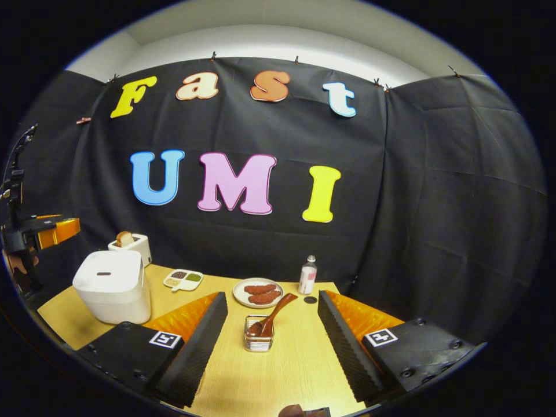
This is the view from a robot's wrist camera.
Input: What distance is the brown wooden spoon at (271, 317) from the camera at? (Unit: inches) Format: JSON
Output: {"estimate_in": 17}
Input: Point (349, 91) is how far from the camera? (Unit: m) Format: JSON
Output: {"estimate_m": 0.86}
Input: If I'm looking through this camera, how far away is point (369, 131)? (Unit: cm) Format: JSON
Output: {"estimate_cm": 89}
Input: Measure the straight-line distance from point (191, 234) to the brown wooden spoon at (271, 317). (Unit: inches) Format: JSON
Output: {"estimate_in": 24}
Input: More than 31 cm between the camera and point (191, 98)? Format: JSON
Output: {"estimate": true}
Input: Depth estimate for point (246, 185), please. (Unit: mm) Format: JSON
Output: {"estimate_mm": 837}
